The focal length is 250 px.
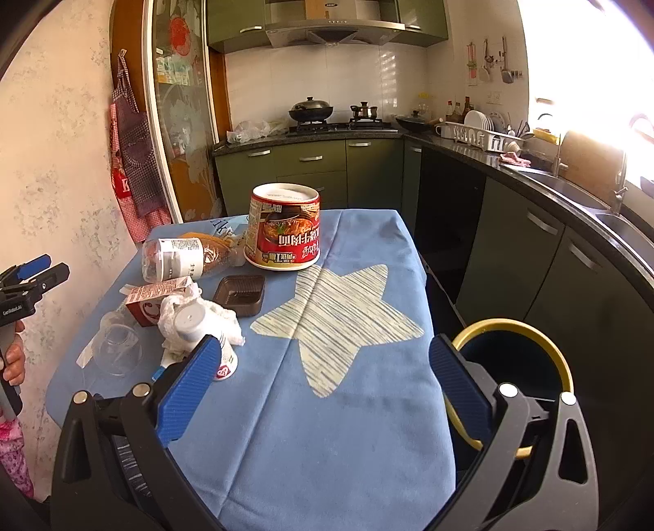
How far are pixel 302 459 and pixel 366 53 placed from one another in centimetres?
232.5

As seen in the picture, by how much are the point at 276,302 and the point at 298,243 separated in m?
0.092

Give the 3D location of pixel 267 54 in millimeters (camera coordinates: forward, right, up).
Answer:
(1422, -454, 1691)

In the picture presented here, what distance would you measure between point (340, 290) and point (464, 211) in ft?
2.835

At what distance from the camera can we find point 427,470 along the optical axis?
0.150 metres

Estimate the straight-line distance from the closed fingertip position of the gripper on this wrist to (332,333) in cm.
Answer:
17.1

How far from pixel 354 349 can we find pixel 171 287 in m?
0.260

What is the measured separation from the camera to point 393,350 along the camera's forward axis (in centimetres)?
26.5

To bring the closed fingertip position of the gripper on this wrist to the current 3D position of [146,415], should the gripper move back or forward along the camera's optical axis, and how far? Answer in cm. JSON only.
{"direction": "back", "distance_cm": 7.7}

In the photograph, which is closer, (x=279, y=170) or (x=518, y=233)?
(x=518, y=233)

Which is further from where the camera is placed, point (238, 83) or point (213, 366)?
point (238, 83)

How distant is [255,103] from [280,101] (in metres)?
0.201

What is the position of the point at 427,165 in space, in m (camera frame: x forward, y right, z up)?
(1.202, 0.560, 0.557)

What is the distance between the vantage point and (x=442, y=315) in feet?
3.720

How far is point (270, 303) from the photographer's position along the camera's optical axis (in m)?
0.346

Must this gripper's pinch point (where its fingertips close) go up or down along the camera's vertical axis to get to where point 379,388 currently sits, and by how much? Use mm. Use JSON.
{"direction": "down", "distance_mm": 85}

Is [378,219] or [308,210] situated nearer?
[308,210]

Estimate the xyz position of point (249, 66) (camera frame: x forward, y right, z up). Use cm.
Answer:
(146.6, -59.5, 161.3)

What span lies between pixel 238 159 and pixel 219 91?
0.693 m

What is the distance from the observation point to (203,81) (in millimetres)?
1195

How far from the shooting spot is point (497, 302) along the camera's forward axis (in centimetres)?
77.1

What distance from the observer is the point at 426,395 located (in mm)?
212

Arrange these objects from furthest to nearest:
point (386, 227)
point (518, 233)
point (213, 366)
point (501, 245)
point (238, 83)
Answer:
point (238, 83) → point (501, 245) → point (518, 233) → point (386, 227) → point (213, 366)

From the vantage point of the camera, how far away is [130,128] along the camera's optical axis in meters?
0.763

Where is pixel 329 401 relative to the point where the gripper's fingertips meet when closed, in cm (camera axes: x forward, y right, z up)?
(9.3, 0.4, -9.4)

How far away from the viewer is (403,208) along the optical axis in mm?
1707

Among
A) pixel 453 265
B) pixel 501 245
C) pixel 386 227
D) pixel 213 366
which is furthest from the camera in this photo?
pixel 453 265
